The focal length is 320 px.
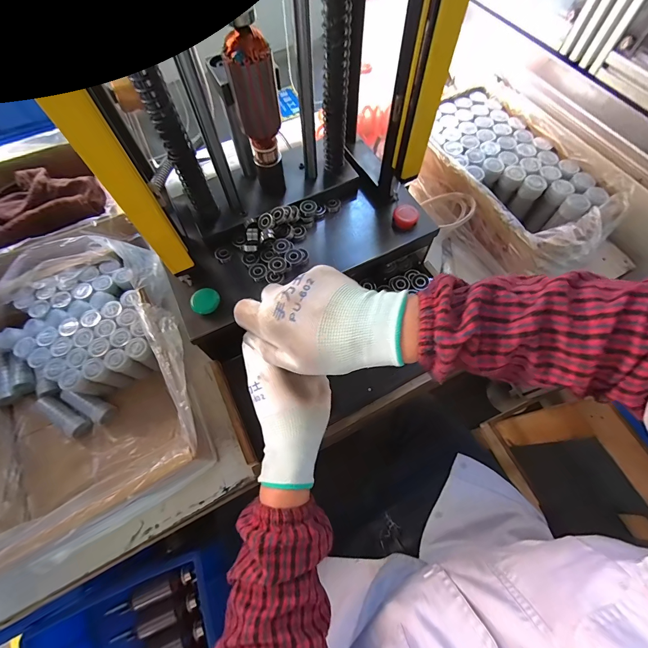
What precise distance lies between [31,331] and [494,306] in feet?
1.934

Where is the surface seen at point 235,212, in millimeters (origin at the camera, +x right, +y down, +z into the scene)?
(-132, -166, 478)

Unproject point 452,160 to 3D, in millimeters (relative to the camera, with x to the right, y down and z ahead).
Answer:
(221, -282, 553)

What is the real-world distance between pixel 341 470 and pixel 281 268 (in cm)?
36.4

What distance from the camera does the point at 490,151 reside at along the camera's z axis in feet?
1.875

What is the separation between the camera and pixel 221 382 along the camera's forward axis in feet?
1.590

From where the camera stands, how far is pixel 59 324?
18.31 inches

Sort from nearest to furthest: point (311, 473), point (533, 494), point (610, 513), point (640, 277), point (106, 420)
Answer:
point (311, 473) → point (106, 420) → point (640, 277) → point (610, 513) → point (533, 494)

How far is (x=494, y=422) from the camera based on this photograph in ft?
3.314

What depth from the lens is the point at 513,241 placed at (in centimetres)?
49.8

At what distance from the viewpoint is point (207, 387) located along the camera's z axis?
0.506 m

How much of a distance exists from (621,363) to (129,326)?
0.542m

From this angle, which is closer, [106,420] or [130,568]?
[106,420]

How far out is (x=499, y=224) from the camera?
50.7 cm

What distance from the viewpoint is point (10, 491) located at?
0.419 meters

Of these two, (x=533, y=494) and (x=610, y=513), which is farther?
(x=533, y=494)

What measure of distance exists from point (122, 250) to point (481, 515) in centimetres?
64.7

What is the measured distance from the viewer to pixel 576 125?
0.607 m

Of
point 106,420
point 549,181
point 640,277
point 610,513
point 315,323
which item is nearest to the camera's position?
point 315,323

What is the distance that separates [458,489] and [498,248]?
390 millimetres

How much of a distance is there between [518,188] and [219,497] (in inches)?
27.09

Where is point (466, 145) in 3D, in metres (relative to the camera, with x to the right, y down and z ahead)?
(0.258, -0.323, 0.581)

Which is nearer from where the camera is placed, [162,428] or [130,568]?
[162,428]
